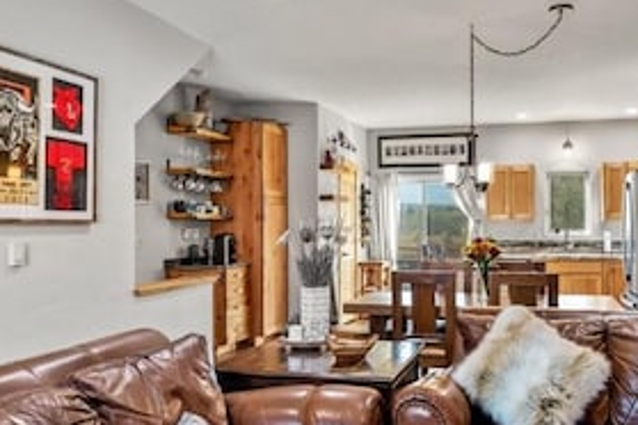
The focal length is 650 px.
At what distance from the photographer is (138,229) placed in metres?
5.80

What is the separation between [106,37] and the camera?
393cm

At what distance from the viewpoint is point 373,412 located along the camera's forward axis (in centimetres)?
224

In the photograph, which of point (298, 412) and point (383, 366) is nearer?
point (298, 412)

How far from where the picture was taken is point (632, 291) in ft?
15.8

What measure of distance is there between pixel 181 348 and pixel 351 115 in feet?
20.1

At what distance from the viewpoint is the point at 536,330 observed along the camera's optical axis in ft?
8.71

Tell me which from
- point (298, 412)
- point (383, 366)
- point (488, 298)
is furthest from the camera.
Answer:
point (488, 298)

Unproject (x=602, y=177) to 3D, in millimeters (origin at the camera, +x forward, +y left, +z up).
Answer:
(7997, -3691, 453)

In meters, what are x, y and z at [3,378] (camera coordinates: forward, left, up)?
(1.95, 0.88, -0.47)

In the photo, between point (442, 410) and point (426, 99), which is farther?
point (426, 99)

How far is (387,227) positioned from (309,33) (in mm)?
5205

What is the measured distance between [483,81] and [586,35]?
1.53 meters

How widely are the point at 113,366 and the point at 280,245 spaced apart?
482 centimetres

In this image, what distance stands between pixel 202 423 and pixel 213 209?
179 inches

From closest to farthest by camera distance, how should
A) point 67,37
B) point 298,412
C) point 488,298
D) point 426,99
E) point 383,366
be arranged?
point 298,412 → point 383,366 → point 67,37 → point 488,298 → point 426,99

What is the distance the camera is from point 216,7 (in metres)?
4.11

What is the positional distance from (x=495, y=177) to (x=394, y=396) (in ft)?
21.2

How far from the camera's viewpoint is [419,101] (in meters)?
7.15

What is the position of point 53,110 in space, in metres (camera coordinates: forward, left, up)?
(3.53, 1.33, 0.52)

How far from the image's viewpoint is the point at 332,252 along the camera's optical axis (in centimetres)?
312

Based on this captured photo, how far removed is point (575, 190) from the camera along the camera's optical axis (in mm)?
8323

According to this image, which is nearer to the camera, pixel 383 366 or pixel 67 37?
pixel 383 366
